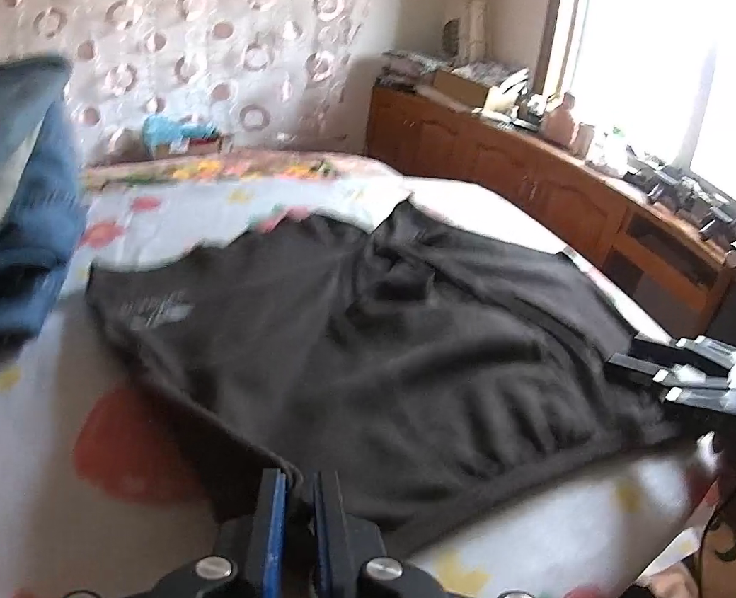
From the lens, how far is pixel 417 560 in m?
0.15

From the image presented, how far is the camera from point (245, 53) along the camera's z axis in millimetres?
1787

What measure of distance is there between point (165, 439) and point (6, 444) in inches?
3.31

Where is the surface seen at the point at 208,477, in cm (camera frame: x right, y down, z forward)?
(-6.5, 7.3, 15.9)

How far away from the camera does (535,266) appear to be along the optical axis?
404 millimetres

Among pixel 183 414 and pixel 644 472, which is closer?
pixel 183 414

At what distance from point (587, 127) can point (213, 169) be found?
4.669 feet

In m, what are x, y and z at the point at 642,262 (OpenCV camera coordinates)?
(0.891, -0.153, 1.200)

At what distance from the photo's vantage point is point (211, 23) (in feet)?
5.34

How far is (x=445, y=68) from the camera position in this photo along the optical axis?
6.175ft

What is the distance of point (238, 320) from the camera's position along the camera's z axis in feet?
0.79

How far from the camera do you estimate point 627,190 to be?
4.164 feet

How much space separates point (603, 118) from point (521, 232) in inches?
58.09

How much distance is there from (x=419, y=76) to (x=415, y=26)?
455 mm

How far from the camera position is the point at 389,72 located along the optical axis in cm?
215.1

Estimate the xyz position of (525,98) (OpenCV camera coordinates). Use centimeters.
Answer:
(76.5, -96.6, 181.9)

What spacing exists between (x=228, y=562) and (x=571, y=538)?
17.6cm

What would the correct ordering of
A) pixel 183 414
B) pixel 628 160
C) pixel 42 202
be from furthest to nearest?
1. pixel 628 160
2. pixel 42 202
3. pixel 183 414

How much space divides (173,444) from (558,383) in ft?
0.75

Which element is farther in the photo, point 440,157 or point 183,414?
point 440,157

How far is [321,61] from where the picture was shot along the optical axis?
1.97 m

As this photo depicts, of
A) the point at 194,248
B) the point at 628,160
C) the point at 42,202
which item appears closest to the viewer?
the point at 42,202

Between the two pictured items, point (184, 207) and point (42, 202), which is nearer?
point (42, 202)
